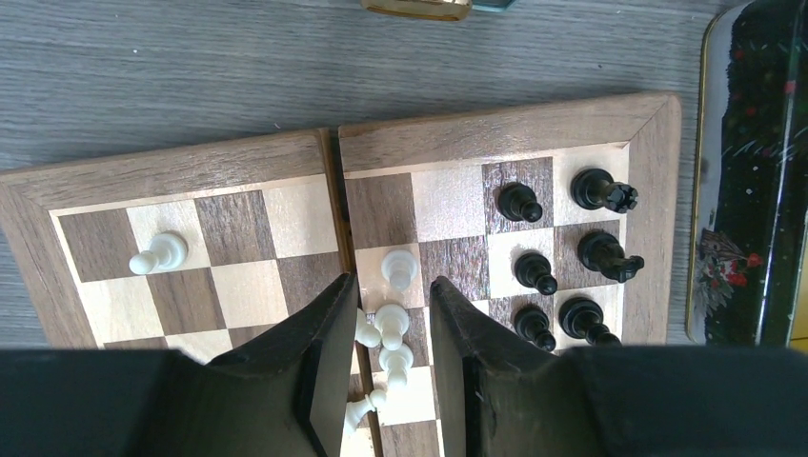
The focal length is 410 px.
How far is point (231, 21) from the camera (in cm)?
18.0
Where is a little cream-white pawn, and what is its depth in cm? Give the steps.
Position in the image: (399, 264)
Edge pixels: (386, 255), (412, 280)
Apparent size = √((412 - 386)² + (280 - 255)²) = 36 px
Physical size ≈ 1.6 cm
Depth = focal length · physical size / apparent size = 410 · 1.6 / 36 = 18.2 cm
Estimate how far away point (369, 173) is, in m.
0.172
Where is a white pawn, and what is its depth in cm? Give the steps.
Position in the image: (167, 252)
Edge pixels: (143, 273), (181, 238)
Apparent size = √((181 - 143)² + (273 - 238)²) = 52 px
Physical size ≈ 2.2 cm
Depth = focal length · physical size / apparent size = 410 · 2.2 / 52 = 17.3 cm
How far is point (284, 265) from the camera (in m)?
0.181
